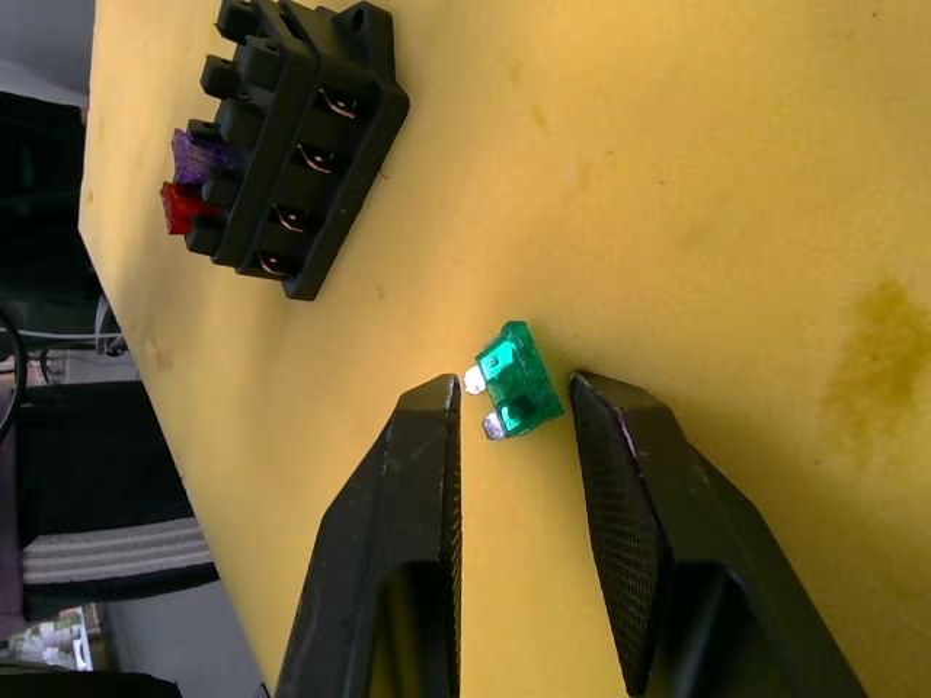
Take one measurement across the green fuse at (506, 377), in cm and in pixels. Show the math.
Actual size ~ 1.7 cm
Edges: (491, 341), (529, 433)
Size in the image = sqrt((529 - 491)**2 + (433 - 341)**2) = 100 px
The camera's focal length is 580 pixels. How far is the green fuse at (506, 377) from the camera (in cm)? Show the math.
Distance = focal length * actual size / size in the image = 580 * 1.7 / 100 = 9.9 cm
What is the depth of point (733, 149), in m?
0.078
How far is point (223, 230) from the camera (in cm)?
14.7
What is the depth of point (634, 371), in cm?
9.0
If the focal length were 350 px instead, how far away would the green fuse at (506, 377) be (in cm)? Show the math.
Distance = focal length * actual size / size in the image = 350 * 1.7 / 100 = 6.0 cm
